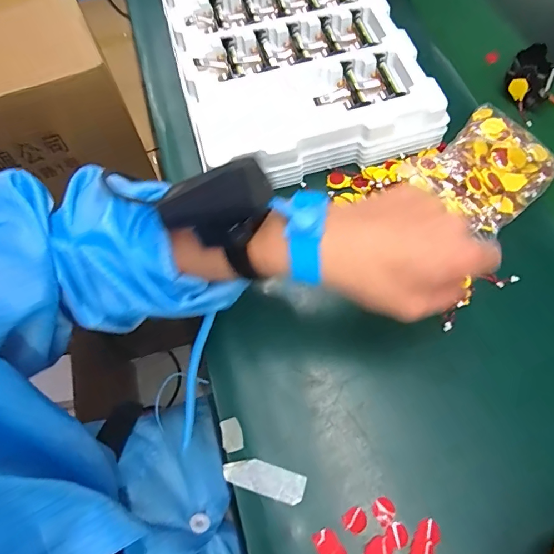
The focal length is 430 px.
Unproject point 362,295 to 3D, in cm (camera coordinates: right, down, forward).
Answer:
(5.4, 1.1, 26.7)

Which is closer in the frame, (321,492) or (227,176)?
(227,176)

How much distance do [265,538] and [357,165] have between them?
339 mm

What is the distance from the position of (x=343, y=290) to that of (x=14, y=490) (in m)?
0.198

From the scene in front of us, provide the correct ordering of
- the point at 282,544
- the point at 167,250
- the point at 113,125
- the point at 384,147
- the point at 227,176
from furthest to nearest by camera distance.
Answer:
the point at 113,125 > the point at 384,147 > the point at 282,544 > the point at 167,250 > the point at 227,176

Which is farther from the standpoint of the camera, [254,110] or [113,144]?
[113,144]

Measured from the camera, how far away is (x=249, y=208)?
0.839ft

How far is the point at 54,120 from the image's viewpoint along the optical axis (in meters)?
0.484

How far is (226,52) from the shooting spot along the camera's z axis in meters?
0.464

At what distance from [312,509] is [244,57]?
1.436ft

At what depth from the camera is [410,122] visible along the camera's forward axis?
1.339 ft

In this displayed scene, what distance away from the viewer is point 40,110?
46.6cm

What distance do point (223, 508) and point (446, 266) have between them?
1.190ft

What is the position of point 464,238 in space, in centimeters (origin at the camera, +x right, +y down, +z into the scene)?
(11.3, -2.3, 25.3)

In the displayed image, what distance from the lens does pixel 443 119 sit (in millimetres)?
414

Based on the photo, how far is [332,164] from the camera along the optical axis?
1.440 ft

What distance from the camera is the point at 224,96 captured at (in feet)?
1.456

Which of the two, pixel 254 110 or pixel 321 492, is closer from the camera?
pixel 321 492

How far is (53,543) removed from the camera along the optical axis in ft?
0.817

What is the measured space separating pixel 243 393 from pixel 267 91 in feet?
0.983

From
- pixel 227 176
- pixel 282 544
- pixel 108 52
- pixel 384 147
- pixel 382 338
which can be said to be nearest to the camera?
pixel 227 176

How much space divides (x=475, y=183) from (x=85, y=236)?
0.336 metres

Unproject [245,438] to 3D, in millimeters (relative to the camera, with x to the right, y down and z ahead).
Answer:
(-23, 126, 355)
